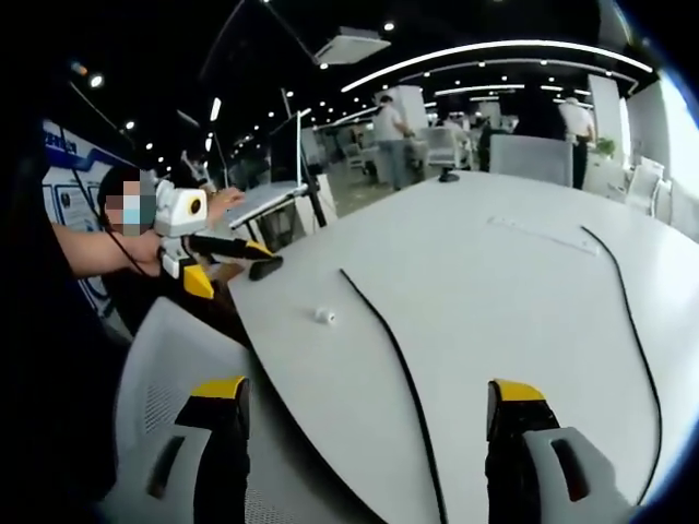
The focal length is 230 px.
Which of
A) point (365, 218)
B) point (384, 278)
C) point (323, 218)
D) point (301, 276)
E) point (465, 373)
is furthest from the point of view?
point (323, 218)

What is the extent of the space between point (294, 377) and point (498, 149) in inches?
49.62

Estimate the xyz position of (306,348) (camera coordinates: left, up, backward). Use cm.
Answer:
(7.8, -11.3, -31.9)

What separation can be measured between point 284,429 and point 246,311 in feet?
0.915

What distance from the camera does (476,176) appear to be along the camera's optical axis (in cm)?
94.5

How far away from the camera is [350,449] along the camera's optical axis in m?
0.183

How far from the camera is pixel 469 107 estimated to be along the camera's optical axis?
270.6cm

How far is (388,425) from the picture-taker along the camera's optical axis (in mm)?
200

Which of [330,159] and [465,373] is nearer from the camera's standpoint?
[465,373]

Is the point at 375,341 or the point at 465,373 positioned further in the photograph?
the point at 375,341

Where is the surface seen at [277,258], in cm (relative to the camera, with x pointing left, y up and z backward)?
(21.0, 3.4, -56.6)

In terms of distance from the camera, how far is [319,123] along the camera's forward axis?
4504 mm

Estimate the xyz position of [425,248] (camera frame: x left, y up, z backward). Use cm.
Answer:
(-14.0, 5.0, -48.1)

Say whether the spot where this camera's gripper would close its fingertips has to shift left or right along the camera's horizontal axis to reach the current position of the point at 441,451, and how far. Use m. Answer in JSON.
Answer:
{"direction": "right", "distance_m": 0.073}

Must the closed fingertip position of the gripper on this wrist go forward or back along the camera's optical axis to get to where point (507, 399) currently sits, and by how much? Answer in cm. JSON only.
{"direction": "back", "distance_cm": 5.1}

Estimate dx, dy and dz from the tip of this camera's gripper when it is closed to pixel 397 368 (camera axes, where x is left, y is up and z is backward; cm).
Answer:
(-4.1, -5.5, -13.4)

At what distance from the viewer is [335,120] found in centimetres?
450.7

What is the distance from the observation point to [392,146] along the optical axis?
10.452 ft

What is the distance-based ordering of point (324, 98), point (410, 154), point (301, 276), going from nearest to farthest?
1. point (301, 276)
2. point (410, 154)
3. point (324, 98)

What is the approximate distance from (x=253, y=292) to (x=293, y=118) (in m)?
0.524

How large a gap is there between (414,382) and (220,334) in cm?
32.0

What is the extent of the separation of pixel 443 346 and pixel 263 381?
259mm

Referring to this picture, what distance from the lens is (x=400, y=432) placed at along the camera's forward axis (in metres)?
0.189

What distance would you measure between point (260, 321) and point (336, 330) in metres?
0.162

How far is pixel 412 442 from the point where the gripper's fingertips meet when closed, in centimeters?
12.6

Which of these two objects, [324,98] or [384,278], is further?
[324,98]

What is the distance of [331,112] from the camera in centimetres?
439.6
